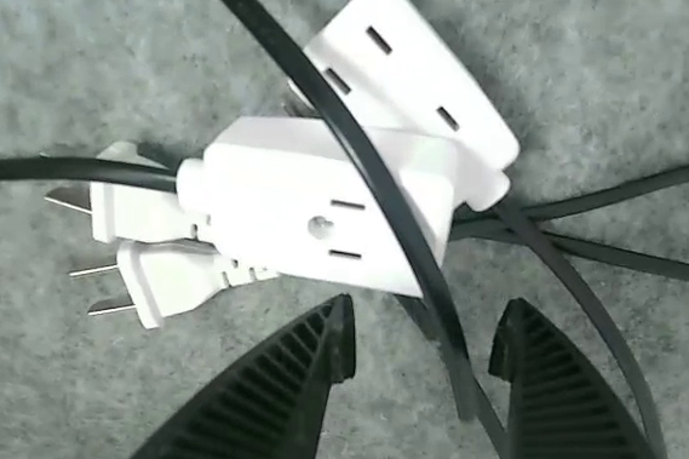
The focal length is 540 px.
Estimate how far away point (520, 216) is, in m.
0.153
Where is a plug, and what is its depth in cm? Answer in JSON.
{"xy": [171, 277], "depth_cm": 14.4}
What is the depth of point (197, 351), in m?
0.166
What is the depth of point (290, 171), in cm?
10.9
